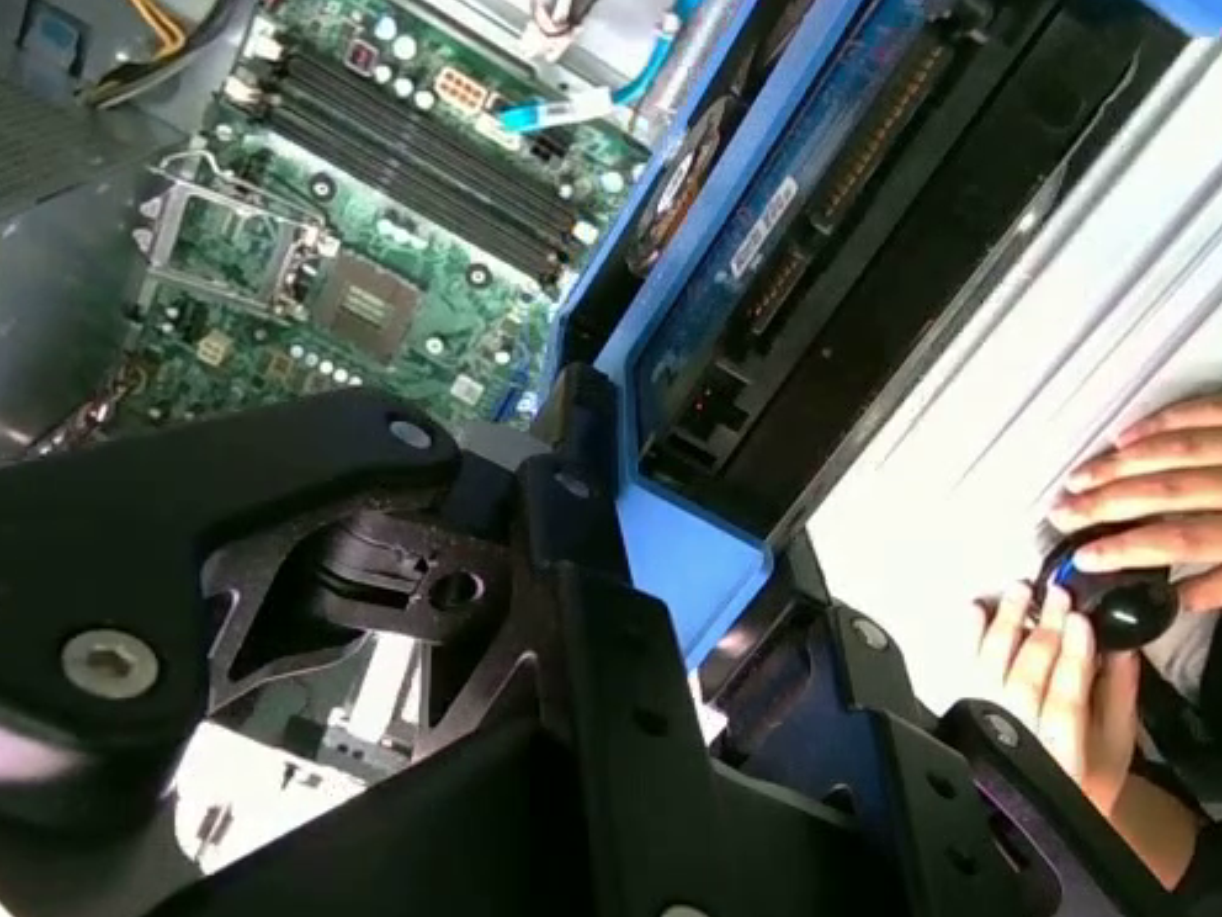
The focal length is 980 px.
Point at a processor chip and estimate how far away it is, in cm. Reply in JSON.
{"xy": [365, 306], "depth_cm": 43.7}
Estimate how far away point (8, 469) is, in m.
0.077
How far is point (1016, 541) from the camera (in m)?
0.512
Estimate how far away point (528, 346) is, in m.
0.446
